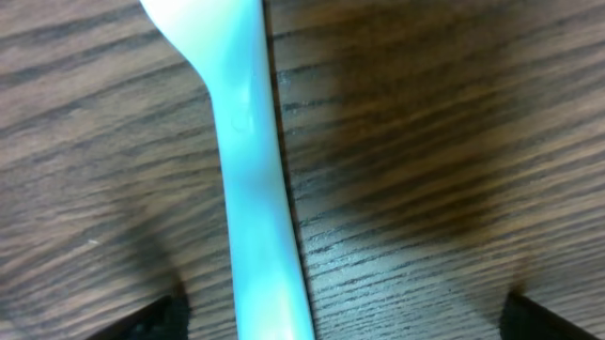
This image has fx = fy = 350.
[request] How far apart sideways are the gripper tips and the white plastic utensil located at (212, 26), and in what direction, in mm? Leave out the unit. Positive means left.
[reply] 24
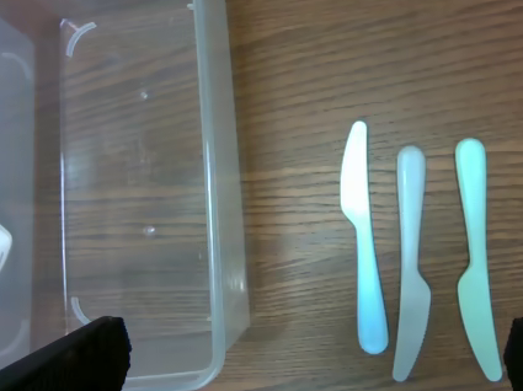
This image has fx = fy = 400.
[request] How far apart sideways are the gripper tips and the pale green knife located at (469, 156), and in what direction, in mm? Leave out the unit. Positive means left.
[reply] -118
